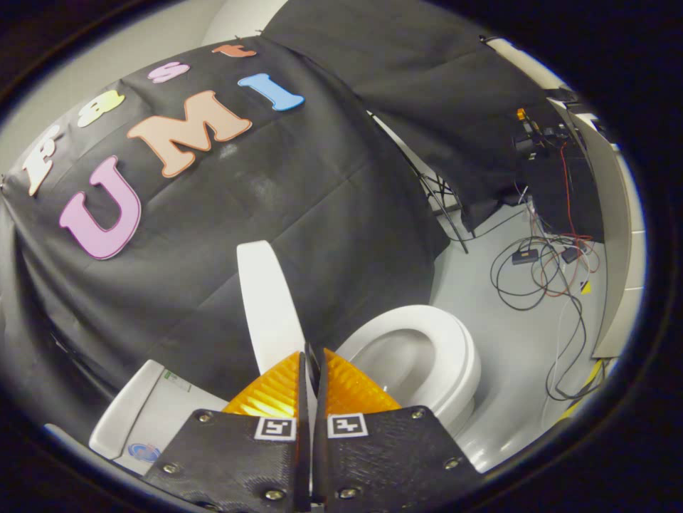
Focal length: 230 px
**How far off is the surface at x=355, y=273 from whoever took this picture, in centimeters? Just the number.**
79.7

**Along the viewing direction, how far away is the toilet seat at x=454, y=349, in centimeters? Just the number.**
29.1

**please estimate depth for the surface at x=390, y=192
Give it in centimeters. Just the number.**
88.9

